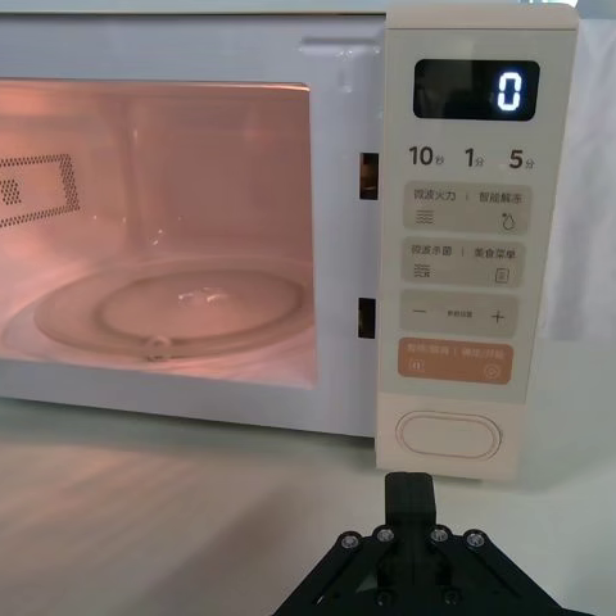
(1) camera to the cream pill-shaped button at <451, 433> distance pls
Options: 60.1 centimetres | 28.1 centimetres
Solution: 28.1 centimetres
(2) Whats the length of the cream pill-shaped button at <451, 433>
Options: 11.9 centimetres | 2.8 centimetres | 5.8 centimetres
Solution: 5.8 centimetres
